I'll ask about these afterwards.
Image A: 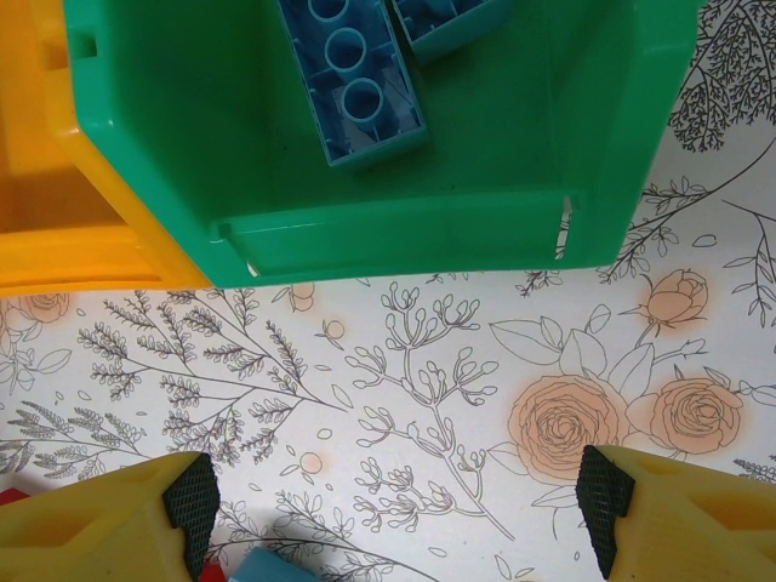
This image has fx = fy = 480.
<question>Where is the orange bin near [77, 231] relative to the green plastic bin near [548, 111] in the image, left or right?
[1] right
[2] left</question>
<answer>2</answer>
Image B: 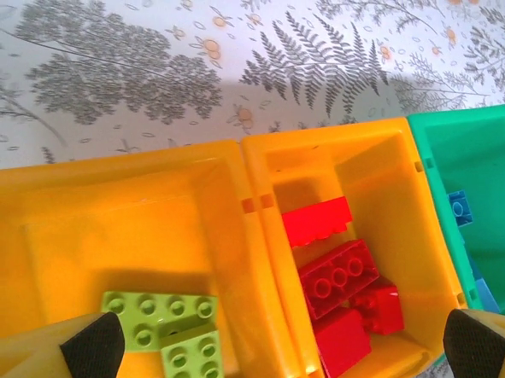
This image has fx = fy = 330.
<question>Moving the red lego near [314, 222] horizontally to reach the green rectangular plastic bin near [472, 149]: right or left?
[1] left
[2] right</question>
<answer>2</answer>
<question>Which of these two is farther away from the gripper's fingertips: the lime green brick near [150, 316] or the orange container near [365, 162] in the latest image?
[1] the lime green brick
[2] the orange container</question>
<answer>2</answer>
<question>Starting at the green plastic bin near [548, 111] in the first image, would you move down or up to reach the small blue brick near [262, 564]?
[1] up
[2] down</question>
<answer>2</answer>
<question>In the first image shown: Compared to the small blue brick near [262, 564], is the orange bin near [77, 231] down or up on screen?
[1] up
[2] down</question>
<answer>1</answer>
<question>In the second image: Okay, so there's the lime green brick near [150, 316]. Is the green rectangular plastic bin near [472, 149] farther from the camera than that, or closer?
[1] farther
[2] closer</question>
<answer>1</answer>
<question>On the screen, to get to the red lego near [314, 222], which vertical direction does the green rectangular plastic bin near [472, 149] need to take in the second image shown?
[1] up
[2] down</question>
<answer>2</answer>
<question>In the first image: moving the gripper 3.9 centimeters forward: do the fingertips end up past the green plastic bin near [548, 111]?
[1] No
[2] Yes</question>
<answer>1</answer>
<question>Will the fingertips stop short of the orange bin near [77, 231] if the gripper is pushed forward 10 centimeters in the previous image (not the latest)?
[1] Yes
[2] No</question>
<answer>2</answer>
